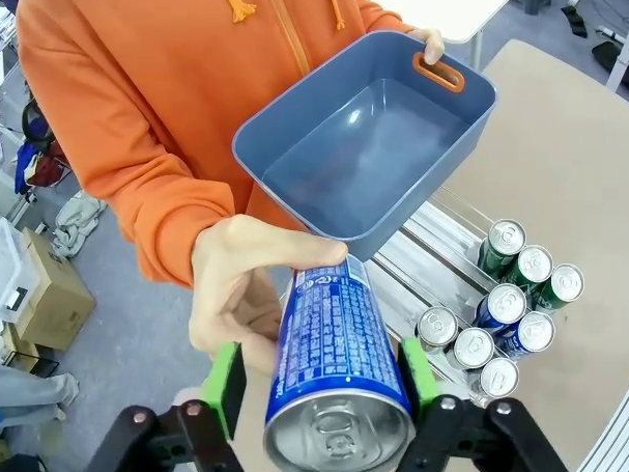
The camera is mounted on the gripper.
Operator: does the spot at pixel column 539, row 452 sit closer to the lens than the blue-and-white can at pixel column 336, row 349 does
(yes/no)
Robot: Yes.
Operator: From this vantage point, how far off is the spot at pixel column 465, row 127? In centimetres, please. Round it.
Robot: 45 cm.
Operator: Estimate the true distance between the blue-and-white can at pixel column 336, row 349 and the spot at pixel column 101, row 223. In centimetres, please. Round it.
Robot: 235 cm.
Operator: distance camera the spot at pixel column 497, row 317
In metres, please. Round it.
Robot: 0.41 m.
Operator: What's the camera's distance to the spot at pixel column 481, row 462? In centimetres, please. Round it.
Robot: 9 cm.
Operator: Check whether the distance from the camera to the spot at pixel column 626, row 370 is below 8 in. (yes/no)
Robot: No.
